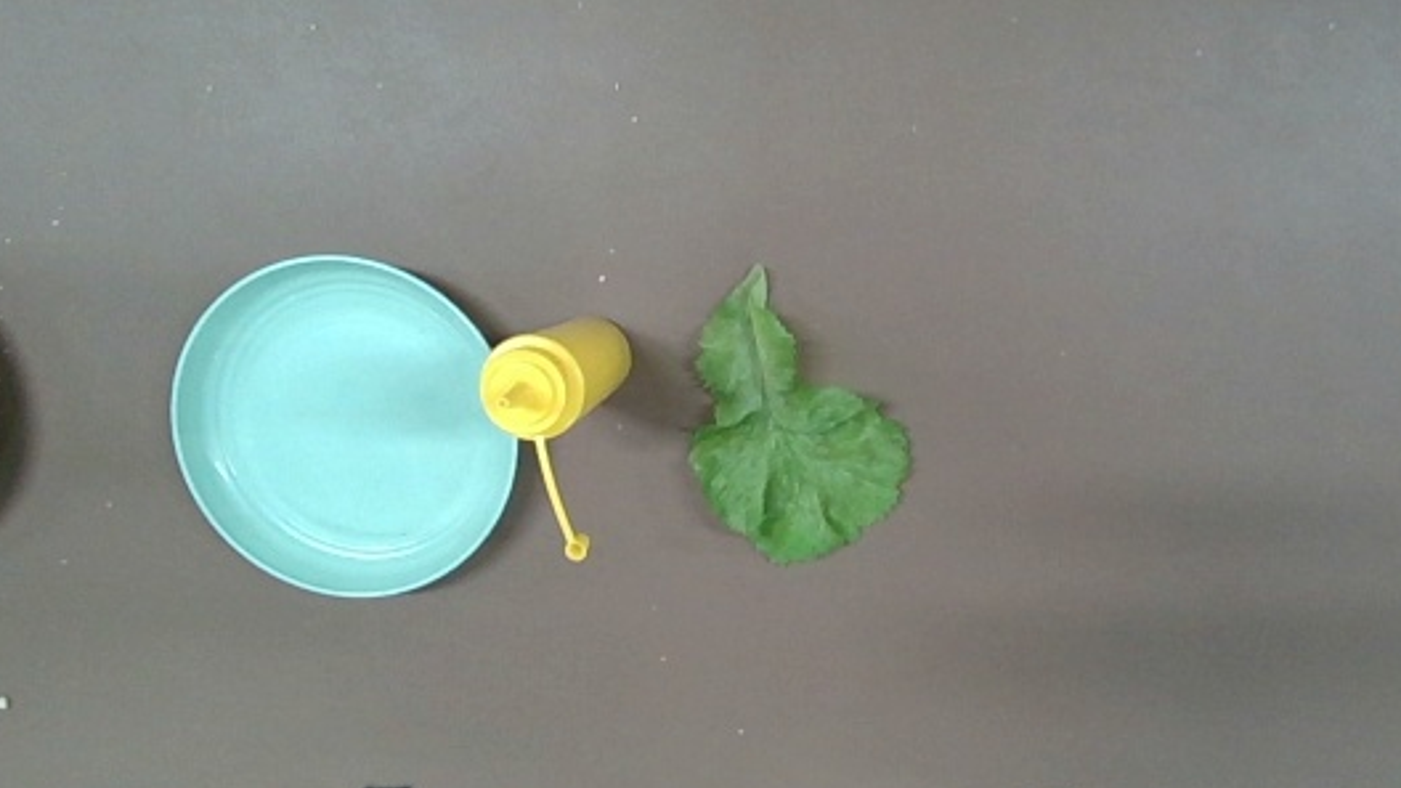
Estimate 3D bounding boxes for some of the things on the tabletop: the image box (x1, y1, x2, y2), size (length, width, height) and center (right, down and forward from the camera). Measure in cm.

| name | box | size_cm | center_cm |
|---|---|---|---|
| yellow squeeze bottle | [480, 318, 632, 562] | [9.6, 4.4, 15.7] | [-6.3, 1.1, 53.2] |
| green leaf | [690, 268, 910, 562] | [15.4, 10.8, 1.9] | [4.4, 2.3, 59.4] |

